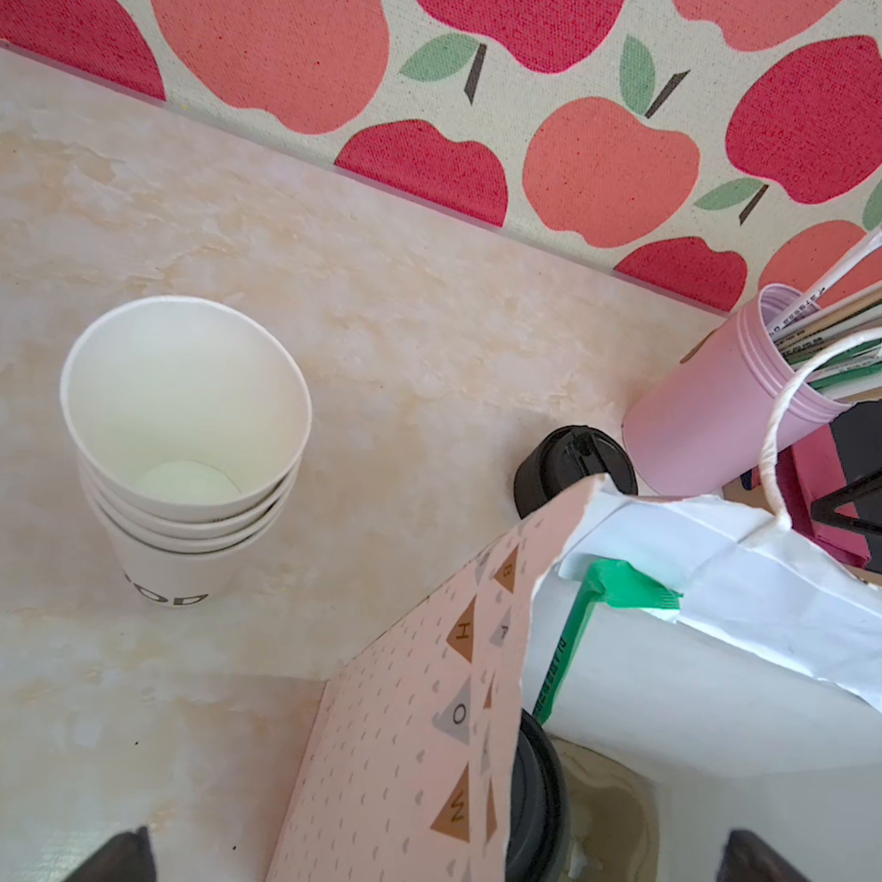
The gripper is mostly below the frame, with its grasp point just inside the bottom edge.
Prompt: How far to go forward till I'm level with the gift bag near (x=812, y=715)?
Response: 12.1 cm.

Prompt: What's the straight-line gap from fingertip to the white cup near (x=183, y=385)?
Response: 23.6 cm.

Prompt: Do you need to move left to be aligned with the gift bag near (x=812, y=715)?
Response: No.

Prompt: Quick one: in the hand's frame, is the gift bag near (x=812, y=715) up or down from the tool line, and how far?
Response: Down 8.9 cm.

